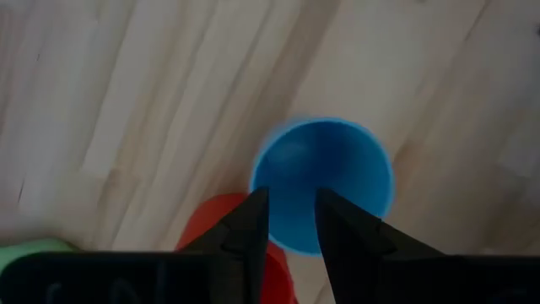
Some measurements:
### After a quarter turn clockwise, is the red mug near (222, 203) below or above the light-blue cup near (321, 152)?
Above

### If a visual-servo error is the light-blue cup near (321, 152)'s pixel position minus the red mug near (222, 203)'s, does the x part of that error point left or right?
Right

